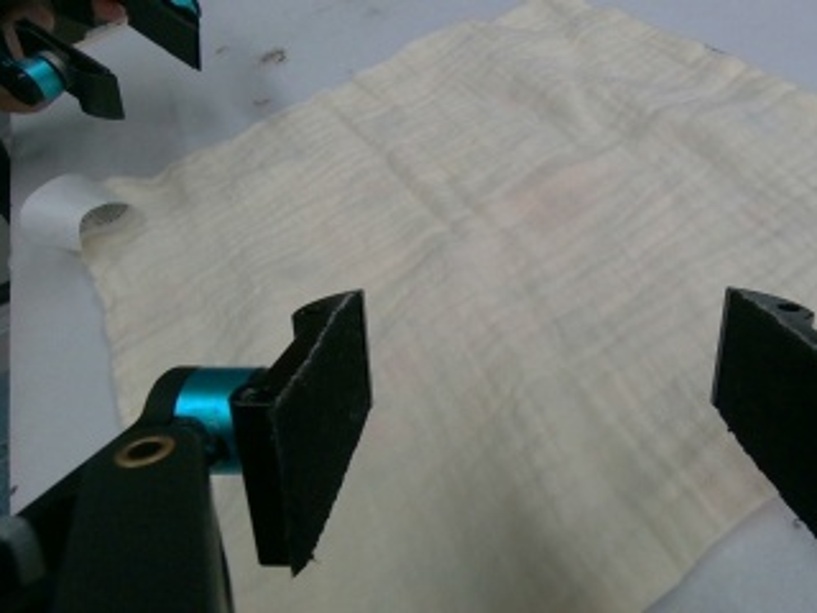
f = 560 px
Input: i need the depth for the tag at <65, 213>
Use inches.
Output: The depth is 9.2 inches.
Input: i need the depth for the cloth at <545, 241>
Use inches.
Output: The depth is 8.1 inches.
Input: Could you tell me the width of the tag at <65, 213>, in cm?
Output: Maybe 3.5 centimeters.
